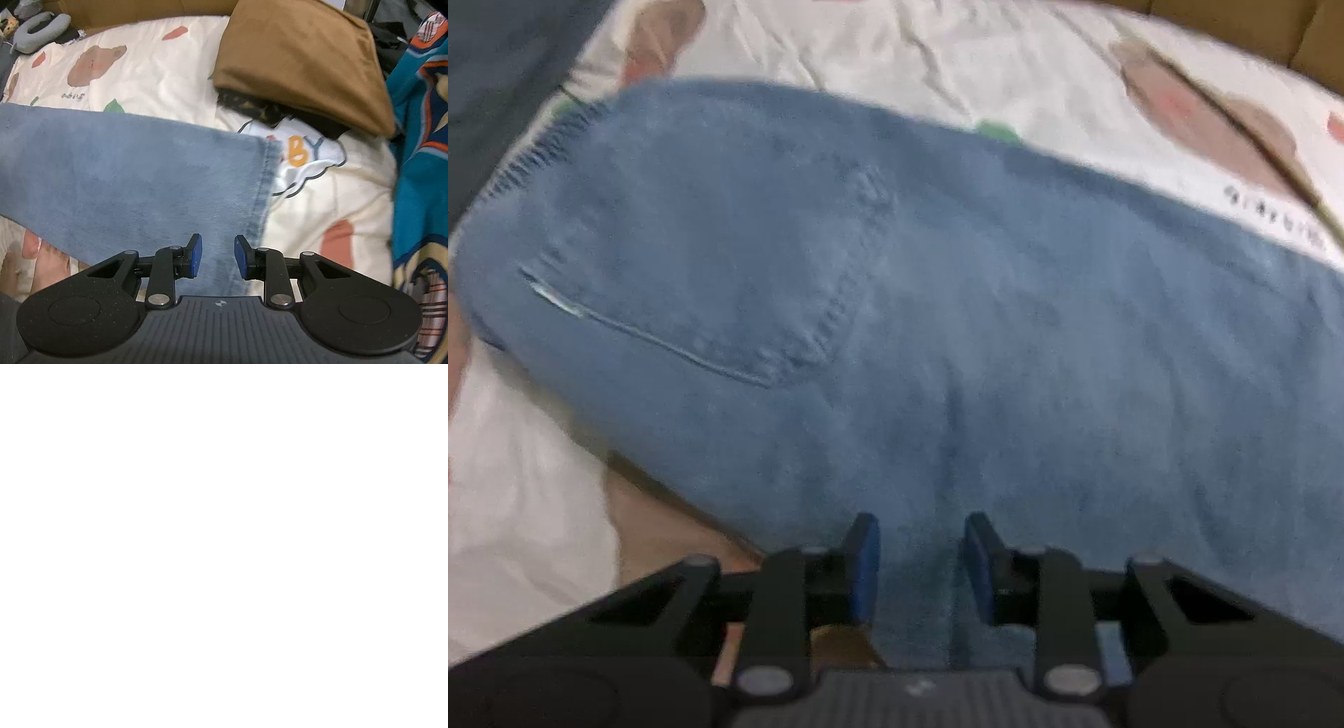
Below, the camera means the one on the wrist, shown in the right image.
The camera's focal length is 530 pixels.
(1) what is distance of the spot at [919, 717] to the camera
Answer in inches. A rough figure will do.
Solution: 2
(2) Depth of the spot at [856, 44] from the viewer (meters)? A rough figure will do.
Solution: 0.31
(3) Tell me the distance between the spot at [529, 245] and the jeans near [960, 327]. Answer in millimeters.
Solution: 195
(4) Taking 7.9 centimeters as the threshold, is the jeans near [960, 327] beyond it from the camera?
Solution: Yep
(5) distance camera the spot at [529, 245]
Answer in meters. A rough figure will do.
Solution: 0.19
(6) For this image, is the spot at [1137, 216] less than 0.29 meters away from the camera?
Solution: Yep
